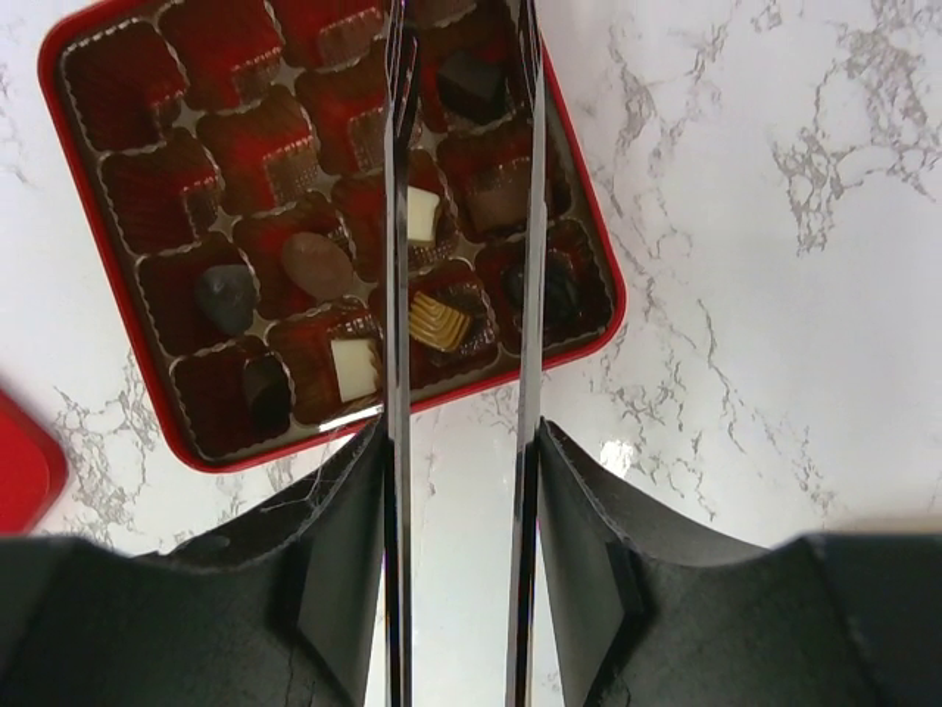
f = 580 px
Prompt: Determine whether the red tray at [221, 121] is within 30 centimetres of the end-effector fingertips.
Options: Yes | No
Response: Yes

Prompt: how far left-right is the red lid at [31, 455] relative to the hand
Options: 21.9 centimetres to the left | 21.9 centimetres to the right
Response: 21.9 centimetres to the left

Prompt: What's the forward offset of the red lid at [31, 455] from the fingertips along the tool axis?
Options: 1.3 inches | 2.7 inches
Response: 2.7 inches

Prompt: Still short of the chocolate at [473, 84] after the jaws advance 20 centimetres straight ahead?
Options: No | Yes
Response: No

